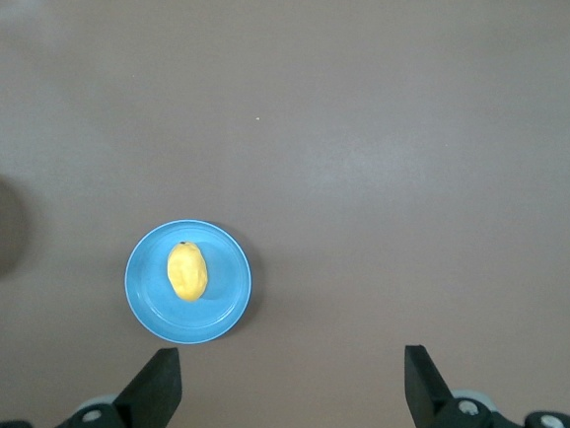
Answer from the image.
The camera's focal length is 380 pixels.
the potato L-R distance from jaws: left: 17.7 cm
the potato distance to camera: 56.1 cm
